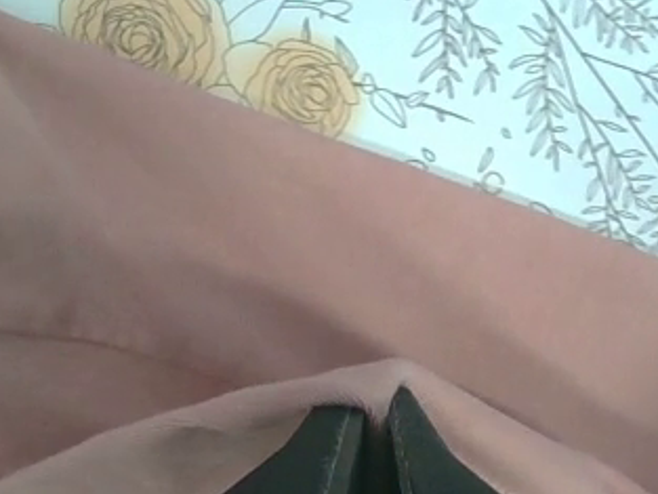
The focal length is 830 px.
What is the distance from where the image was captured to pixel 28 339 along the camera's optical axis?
19.9 centimetres

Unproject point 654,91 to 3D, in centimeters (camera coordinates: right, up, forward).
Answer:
(9.2, 4.4, 23.0)

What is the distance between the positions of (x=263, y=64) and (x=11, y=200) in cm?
6.9

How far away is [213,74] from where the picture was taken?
209 mm

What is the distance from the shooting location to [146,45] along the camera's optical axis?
0.676ft

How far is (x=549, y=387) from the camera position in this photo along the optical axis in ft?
0.754

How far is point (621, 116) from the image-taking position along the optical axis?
229 mm

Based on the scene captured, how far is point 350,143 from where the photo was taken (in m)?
0.216

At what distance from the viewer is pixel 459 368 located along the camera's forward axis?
0.225m

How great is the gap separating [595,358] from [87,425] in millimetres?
140

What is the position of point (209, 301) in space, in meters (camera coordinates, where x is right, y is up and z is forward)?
(-0.029, -0.014, 0.206)

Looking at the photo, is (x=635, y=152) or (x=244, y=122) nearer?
(x=244, y=122)

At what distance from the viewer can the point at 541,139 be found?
22.5 centimetres

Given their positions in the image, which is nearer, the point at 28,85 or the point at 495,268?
the point at 28,85

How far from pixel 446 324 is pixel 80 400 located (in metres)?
0.096

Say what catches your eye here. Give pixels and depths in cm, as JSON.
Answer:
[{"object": "pink t-shirt", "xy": [144, 318], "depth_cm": 20.3}]

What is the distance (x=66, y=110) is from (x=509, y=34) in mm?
114

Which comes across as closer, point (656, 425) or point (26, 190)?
point (26, 190)
